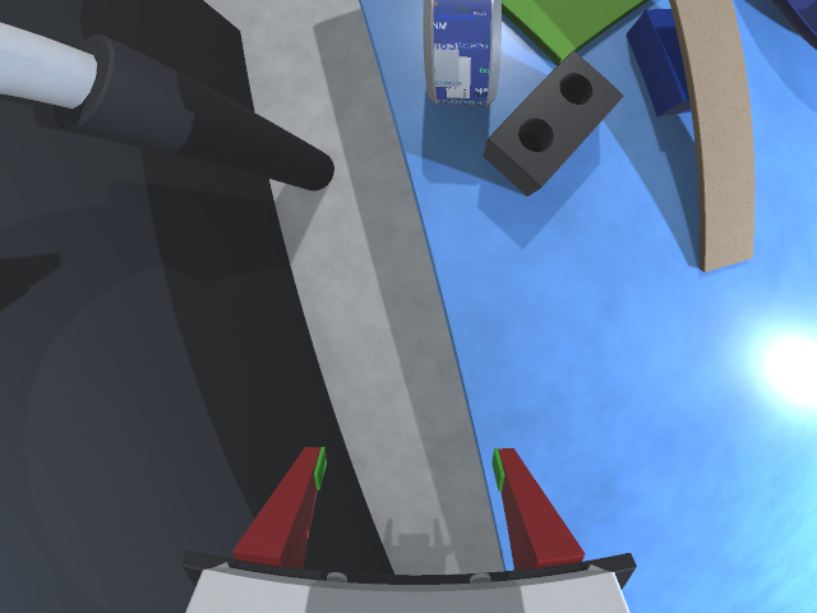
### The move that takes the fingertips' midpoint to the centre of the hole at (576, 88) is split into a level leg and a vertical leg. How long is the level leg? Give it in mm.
177

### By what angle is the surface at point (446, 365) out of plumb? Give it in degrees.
90

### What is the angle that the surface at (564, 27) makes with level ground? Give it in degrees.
0

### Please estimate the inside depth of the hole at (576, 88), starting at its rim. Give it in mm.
27

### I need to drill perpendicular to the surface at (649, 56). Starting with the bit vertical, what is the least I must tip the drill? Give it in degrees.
90

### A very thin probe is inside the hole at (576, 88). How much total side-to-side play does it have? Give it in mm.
18

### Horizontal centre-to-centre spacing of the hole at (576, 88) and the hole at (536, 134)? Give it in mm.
35

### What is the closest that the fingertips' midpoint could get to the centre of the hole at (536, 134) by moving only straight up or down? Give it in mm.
143

